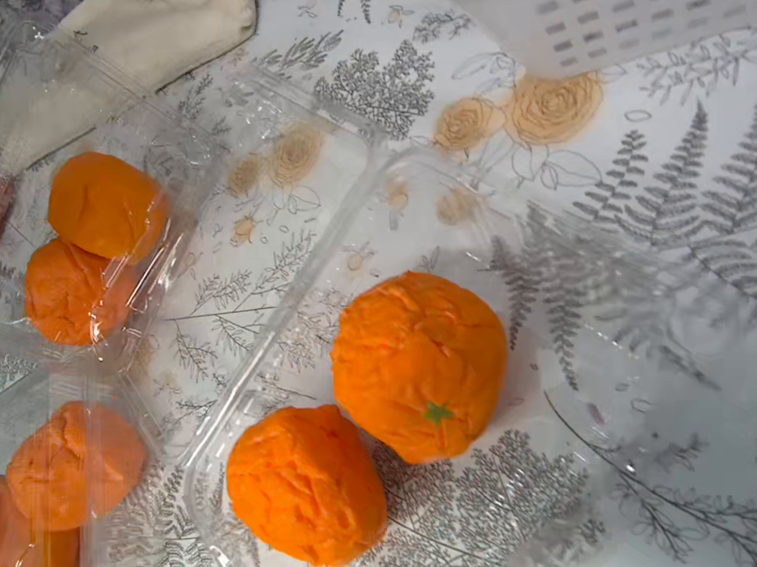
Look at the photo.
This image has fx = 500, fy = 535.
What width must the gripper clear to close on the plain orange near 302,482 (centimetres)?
5.2cm
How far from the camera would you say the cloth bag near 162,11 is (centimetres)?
37.5cm
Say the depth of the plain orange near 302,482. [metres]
0.174m
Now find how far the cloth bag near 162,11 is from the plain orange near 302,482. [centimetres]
35.4cm
